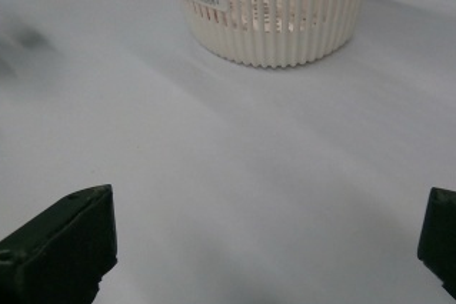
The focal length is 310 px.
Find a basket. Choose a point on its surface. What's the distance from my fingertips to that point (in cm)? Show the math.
Where the fingertips would meet: pixel (260, 189), depth ≈ 11.2 cm
Basket: pixel (273, 29), depth ≈ 20.6 cm
Forward = object depth - fingertip depth = 20.6 - 11.2 = 9.4 cm
Right of the fingertips ≈ 1.7 cm
Down from the fingertips ≈ -10.1 cm
Total distance = √(forward² + right² + down²) = √(9.4² + 1.7² + (-10.1)²) = 13.9 cm
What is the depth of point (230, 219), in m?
0.168
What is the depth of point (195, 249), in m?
0.161
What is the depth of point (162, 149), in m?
0.204
